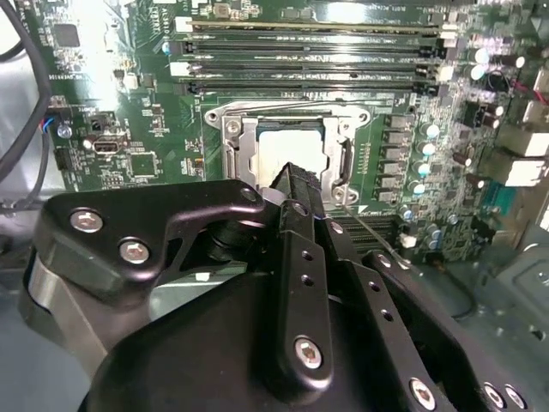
Which is farther out, the surface at (x=380, y=24) or the surface at (x=451, y=227)?
A. the surface at (x=380, y=24)
B. the surface at (x=451, y=227)
B. the surface at (x=451, y=227)

Tell me which of the surface at (x=186, y=142) and the surface at (x=225, y=366) is more distant from the lens.
A. the surface at (x=225, y=366)
B. the surface at (x=186, y=142)
B. the surface at (x=186, y=142)

Find the depth of the surface at (x=490, y=141).
A. 7.1 centimeters
B. 23.3 centimeters
C. 12.8 centimeters
B. 23.3 centimeters

